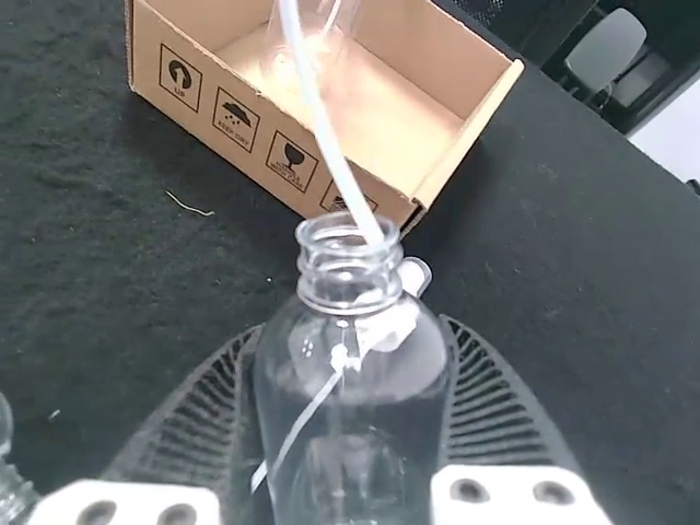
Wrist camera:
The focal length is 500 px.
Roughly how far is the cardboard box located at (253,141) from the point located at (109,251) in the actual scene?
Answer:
about 74 millimetres
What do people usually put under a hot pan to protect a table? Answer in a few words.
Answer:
A trivet or heatproof mat.
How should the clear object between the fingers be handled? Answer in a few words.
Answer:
Grip gently and keep it upright.
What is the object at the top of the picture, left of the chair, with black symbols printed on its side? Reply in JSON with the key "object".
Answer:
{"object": "open cardboard box"}
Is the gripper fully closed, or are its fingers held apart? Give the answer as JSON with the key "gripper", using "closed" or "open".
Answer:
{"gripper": "open"}
